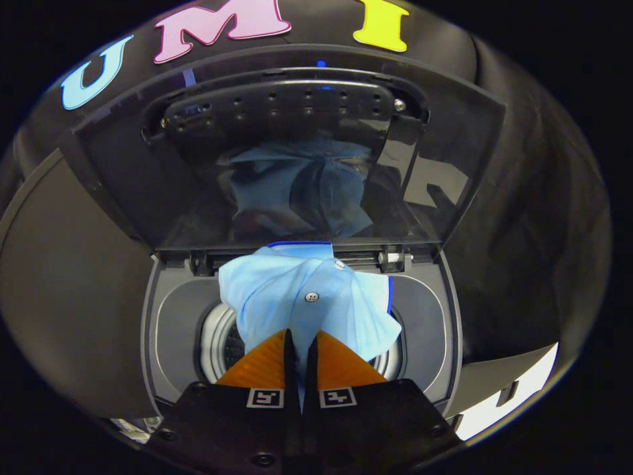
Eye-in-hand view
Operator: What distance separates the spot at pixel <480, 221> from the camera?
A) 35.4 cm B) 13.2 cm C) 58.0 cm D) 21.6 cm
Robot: C)
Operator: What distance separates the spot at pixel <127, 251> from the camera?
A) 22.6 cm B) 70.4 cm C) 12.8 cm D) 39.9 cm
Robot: A)
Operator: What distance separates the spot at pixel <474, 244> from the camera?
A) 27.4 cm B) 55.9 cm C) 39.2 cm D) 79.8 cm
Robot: B)
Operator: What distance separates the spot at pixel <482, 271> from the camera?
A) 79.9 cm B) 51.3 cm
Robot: B)
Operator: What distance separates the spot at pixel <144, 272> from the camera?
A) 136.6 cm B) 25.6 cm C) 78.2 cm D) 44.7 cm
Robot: B)
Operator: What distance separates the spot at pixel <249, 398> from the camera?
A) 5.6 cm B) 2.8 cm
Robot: A)
